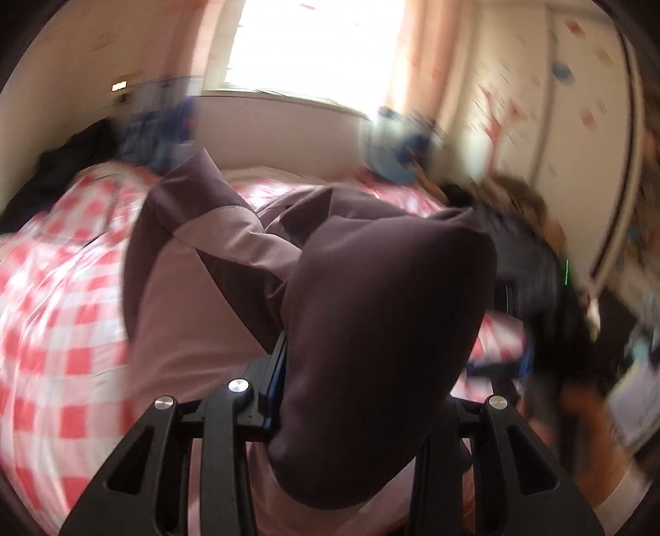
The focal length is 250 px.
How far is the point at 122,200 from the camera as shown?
22.01 inches

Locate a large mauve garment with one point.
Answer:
(215,297)

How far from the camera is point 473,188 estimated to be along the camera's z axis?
1107 millimetres

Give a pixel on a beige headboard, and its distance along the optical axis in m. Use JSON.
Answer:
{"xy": [281, 132], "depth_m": 1.023}

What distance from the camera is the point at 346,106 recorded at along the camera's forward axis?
1083mm

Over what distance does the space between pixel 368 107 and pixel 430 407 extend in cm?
141.2

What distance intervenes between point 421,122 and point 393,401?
1.485 m

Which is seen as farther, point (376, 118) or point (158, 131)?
point (376, 118)

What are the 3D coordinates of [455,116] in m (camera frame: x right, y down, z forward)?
(0.841, -1.086, 1.317)

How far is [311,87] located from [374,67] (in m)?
0.365

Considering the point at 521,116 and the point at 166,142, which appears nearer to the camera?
the point at 166,142

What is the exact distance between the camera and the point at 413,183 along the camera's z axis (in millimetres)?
1236

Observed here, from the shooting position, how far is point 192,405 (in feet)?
0.229

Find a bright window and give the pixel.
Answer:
[314, 45]

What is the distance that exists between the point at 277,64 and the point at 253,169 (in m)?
0.625

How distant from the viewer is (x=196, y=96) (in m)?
0.737

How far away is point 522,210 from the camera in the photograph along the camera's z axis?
35.34 inches

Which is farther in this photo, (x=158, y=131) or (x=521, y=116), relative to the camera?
(x=521, y=116)

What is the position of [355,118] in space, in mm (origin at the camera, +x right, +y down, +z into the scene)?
(126, -821, 1132)

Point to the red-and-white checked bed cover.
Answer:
(62, 289)

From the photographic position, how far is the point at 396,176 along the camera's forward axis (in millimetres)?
1224
